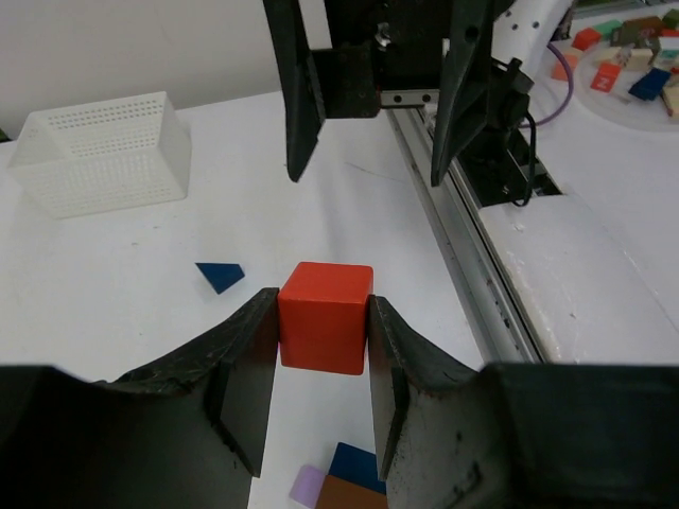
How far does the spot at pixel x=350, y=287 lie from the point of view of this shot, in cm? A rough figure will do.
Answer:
Around 14 centimetres.
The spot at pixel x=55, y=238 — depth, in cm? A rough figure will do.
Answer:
The spot at pixel x=55, y=238 sits about 59 centimetres away.
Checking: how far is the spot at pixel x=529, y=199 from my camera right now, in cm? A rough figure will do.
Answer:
The depth is 56 centimetres.
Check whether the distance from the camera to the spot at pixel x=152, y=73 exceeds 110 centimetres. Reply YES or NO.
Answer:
NO
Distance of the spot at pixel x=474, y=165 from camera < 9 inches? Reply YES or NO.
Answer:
NO
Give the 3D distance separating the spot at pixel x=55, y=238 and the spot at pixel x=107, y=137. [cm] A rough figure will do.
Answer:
Straight line: 18 centimetres.
